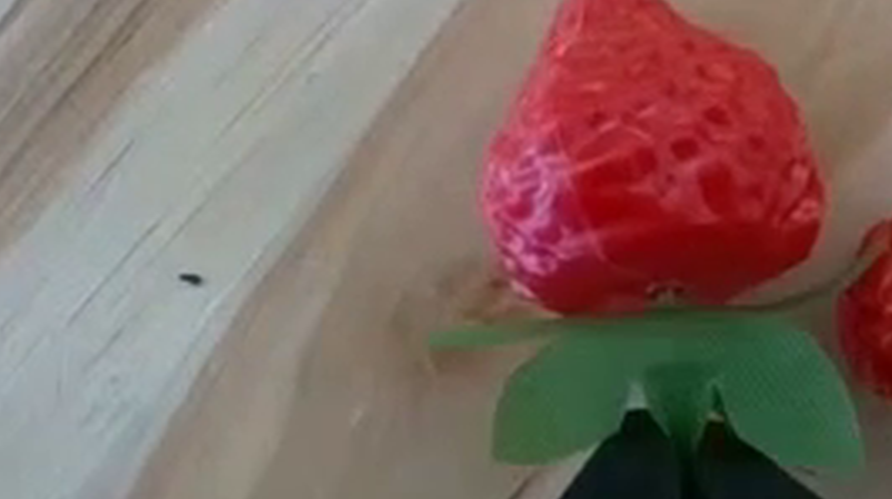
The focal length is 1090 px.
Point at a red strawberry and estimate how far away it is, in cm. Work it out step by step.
Position in the image: (648, 179)
Edges: (513, 106), (809, 250)
Size in pixels = √((809 - 513)² + (250 - 106)²) = 329 px
Actual size ≈ 3.0 cm
Distance from the camera = focal length × actual size / size in pixels = 1090 × 3.0 / 329 = 9.9 cm
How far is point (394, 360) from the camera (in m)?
0.12
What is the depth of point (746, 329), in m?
0.11
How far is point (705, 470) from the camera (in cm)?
9.2
